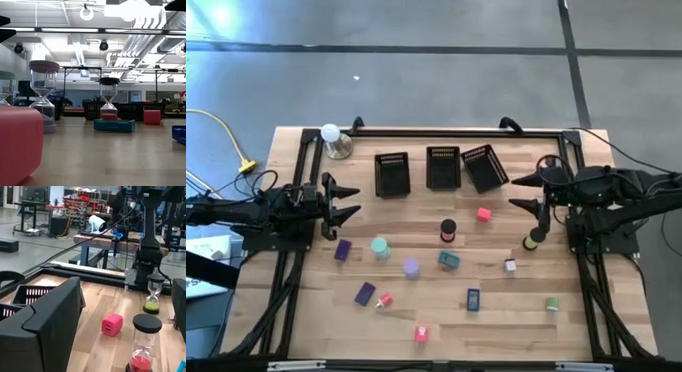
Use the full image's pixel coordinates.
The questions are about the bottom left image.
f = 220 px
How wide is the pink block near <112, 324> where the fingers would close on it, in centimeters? 5.3 centimeters
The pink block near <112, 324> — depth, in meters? 0.471 meters
